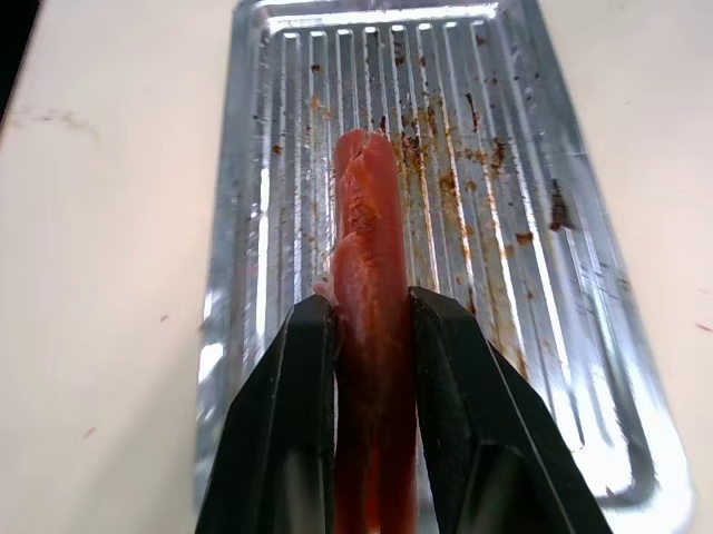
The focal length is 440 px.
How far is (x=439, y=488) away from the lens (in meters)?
0.071

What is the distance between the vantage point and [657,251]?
0.535 feet

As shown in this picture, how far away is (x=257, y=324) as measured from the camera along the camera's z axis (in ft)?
0.515

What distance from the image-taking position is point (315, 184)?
0.582 feet

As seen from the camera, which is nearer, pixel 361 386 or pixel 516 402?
pixel 516 402

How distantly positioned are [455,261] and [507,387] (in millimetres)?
103

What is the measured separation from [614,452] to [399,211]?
4.26 inches

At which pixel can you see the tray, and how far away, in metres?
[490, 132], 0.182 metres

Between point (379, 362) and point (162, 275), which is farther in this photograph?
point (162, 275)

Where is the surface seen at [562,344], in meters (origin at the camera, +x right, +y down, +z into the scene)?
(0.072, 0.027, 0.150)

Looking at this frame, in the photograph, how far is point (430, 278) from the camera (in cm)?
16.2

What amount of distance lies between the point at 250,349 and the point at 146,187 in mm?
89

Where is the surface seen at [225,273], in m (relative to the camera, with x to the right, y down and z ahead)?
(-0.045, 0.003, 0.159)

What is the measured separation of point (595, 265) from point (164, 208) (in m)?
0.169

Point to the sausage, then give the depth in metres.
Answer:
(368, 221), 0.093 metres

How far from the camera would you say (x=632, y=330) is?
15.2cm

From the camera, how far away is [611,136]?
18.6cm

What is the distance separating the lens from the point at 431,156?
0.589 feet
